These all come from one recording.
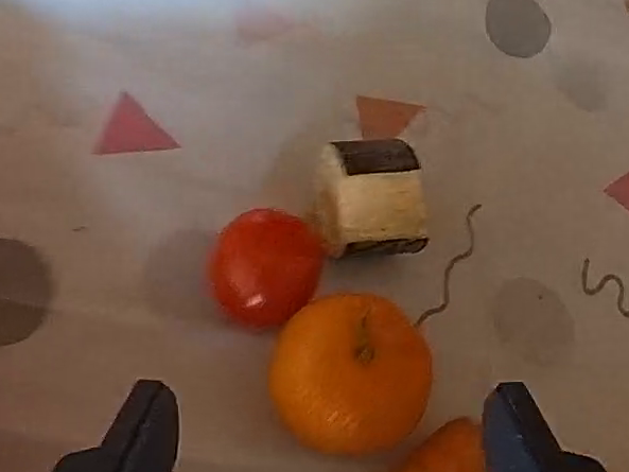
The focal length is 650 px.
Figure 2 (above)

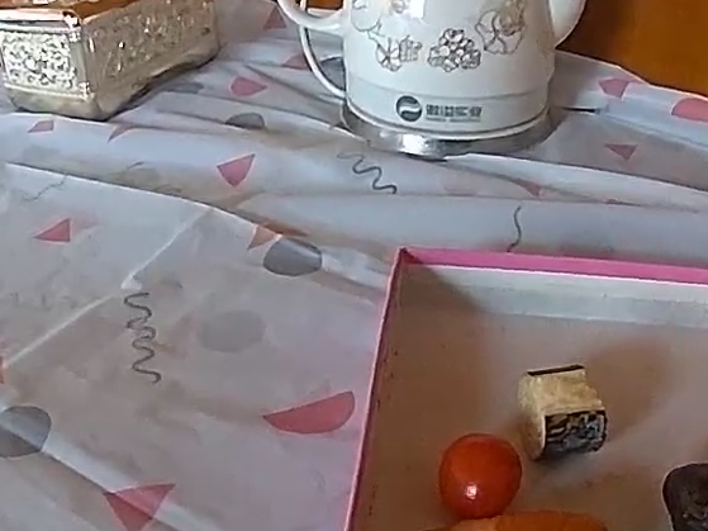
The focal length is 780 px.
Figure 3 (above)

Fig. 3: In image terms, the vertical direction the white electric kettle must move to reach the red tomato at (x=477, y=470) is down.
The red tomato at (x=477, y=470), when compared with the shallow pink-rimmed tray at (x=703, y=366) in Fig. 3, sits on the left.
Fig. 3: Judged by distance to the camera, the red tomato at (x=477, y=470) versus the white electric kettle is closer.
